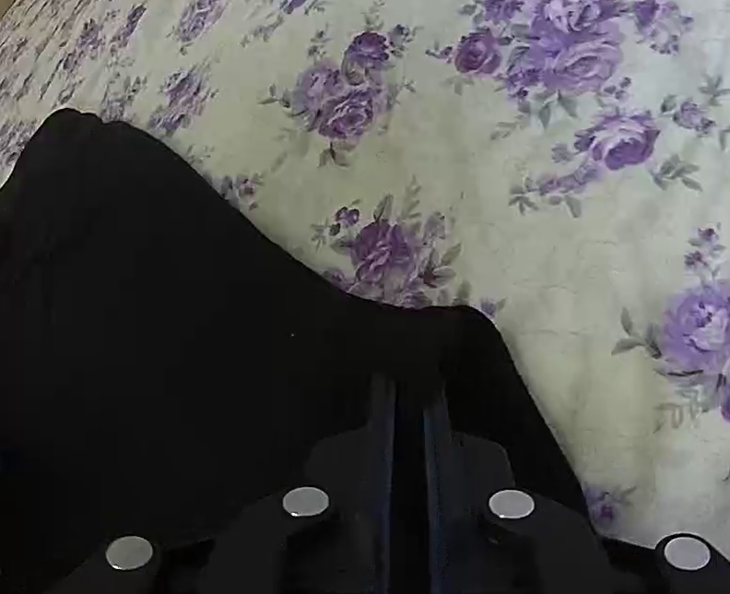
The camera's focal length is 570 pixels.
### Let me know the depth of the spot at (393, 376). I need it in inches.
Roughly 5.4 in.

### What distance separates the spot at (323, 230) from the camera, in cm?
I'd say 18.4 cm.

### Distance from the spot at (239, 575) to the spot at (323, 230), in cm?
That's roughly 13.1 cm.

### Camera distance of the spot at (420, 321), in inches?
5.5 in.

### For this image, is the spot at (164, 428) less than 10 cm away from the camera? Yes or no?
no

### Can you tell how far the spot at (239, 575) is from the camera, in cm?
About 6.6 cm.

